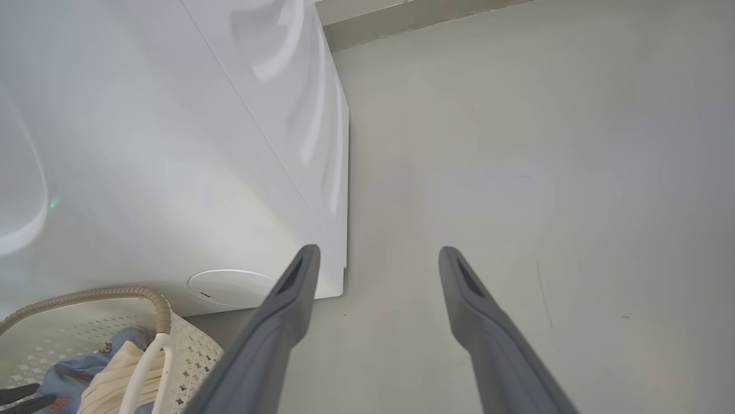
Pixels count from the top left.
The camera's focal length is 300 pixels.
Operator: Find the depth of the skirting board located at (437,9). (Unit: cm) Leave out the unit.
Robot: 75.2
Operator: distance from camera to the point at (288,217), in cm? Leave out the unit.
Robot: 26.1
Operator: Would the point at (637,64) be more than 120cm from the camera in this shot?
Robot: No.
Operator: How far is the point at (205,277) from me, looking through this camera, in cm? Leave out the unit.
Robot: 31.7
